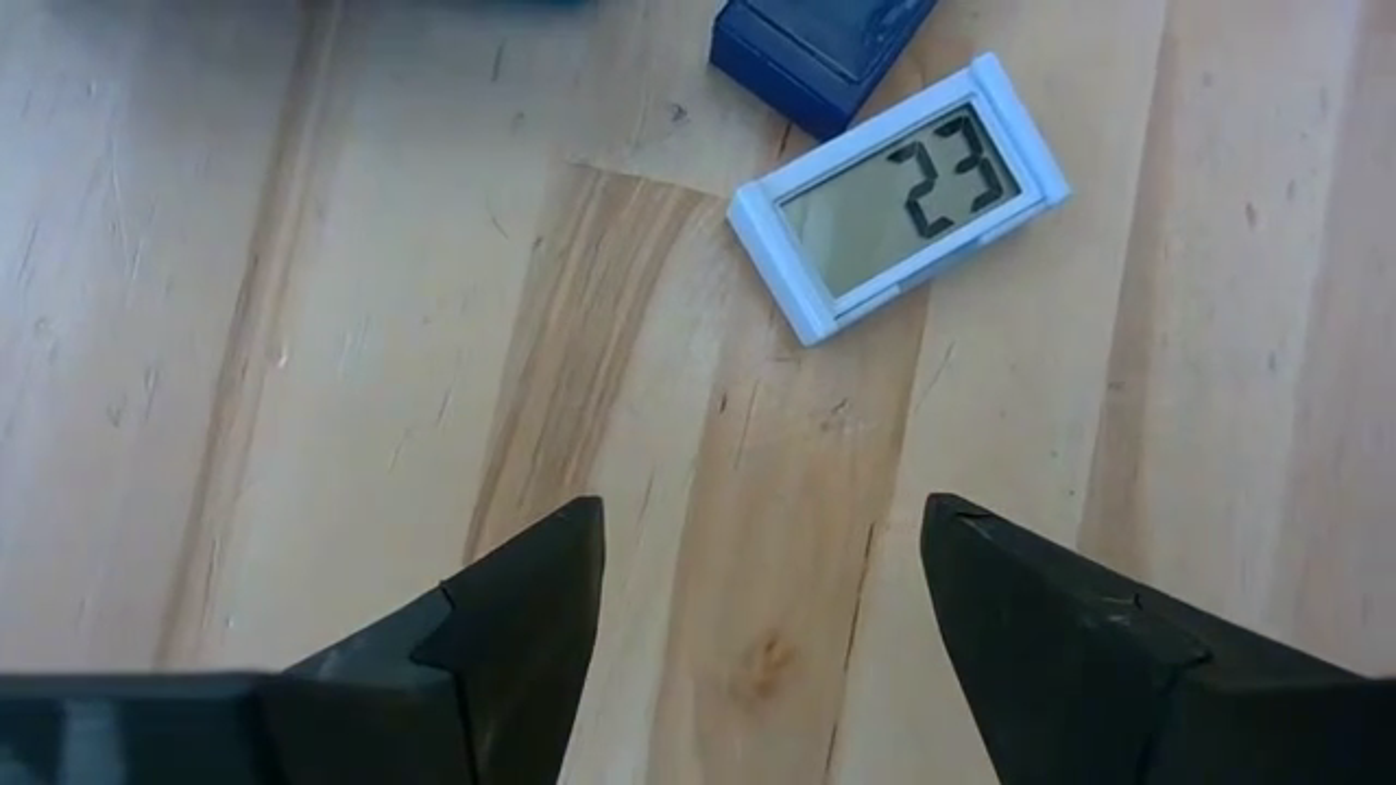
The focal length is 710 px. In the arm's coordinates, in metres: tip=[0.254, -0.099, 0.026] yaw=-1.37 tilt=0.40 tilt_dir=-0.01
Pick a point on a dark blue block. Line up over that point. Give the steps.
Dark blue block: at (808, 51)
Spot straight below the gripper: (735, 496)
Error right in the picture ≈ 0.013 m
Error up in the picture ≈ 0.090 m
Picture right, in the arm's axes = (cos(yaw), sin(yaw)) = (cos(-1.37), sin(-1.37)) = (0.199, -0.980)
Picture up, in the arm's axes = (-sin(yaw), cos(yaw)) = (0.980, 0.199)
Move = error right × picture right + error up × picture up = 0.013 × (0.199, -0.980) + 0.090 × (0.980, 0.199) = (0.091, 0.005) m
New position = tip + move = (0.254, -0.099) + (0.091, 0.005) = (0.345, -0.094) m
Length of the move = √(0.091² + 0.005²) = 0.091 m
Already lined up (within 0.02 m)? 0.091 ≥ 0.02, so no
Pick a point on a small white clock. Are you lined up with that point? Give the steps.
Small white clock: at (912, 188)
Spot straight below the gripper: (735, 496)
Error right in the picture ≈ 0.035 m
Error up in the picture ≈ 0.063 m
Picture right, in the arm's axes = (cos(yaw), sin(yaw)) = (cos(-1.37), sin(-1.37)) = (0.199, -0.980)
Picture up, in the arm's axes = (-sin(yaw), cos(yaw)) = (0.980, 0.199)
Move = error right × picture right + error up × picture up = 0.035 × (0.199, -0.980) + 0.063 × (0.980, 0.199) = (0.069, -0.022) m
New position = tip + move = (0.254, -0.099) + (0.069, -0.022) = (0.323, -0.121) m
Length of the move = √(0.069² + (-0.022)²) = 0.072 m
Lined up (within 0.02 m)? 0.072 ≥ 0.02, so no
